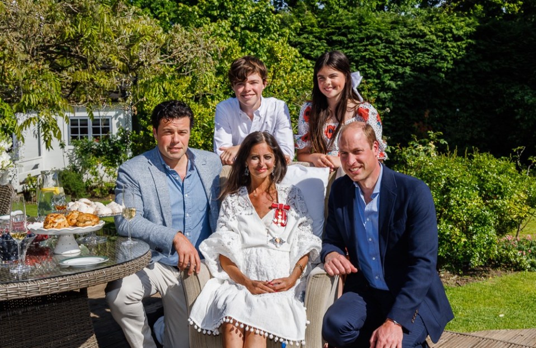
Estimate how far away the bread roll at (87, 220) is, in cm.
269.7
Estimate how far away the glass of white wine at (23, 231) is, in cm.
252.3
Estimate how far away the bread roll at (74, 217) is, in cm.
269.1
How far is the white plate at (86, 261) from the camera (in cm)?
258.4
